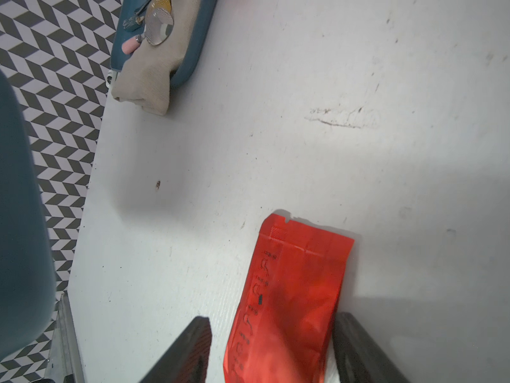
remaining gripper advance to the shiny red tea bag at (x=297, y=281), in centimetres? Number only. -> 1.2
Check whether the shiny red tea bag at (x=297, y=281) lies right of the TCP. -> yes
